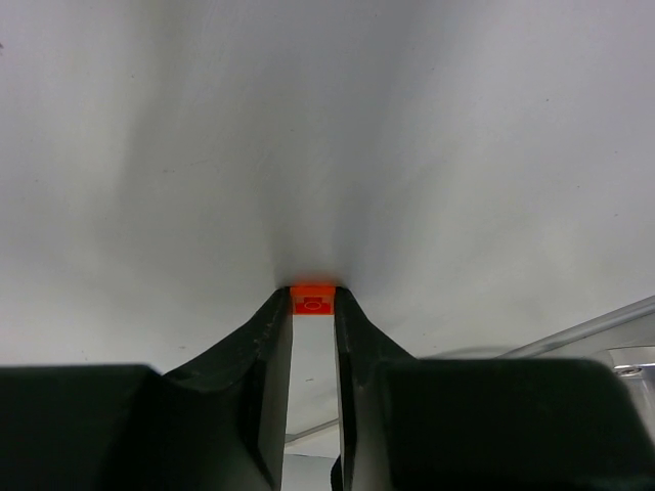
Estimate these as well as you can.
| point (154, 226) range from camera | 4.5 in. |
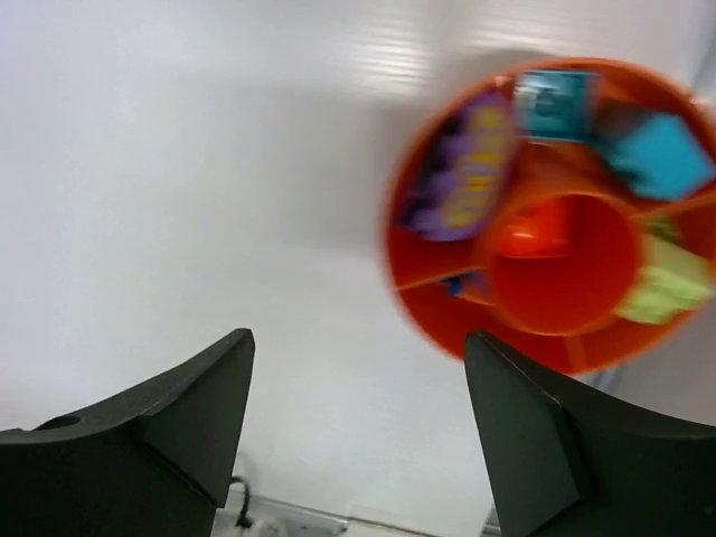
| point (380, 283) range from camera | 12.5 in. |
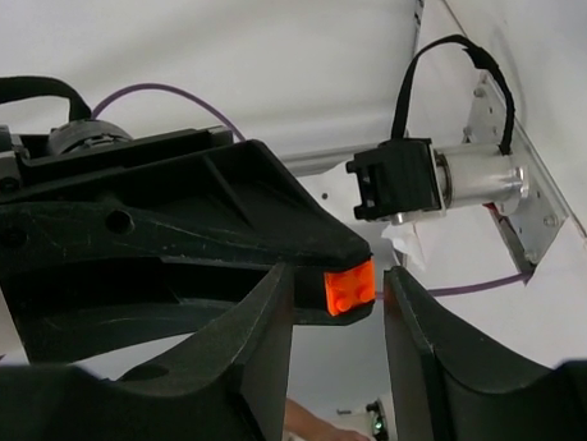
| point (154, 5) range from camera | 27.5 in. |
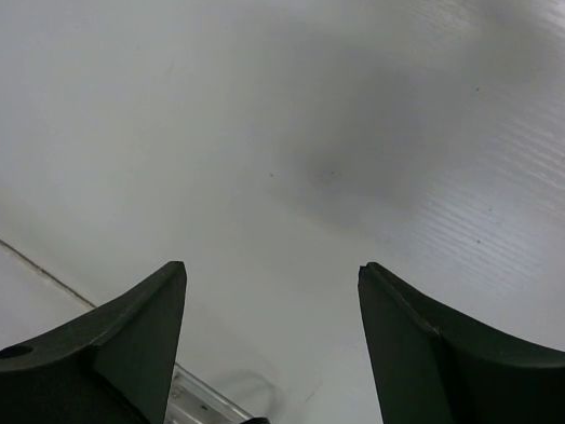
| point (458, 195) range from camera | 9.0 in. |
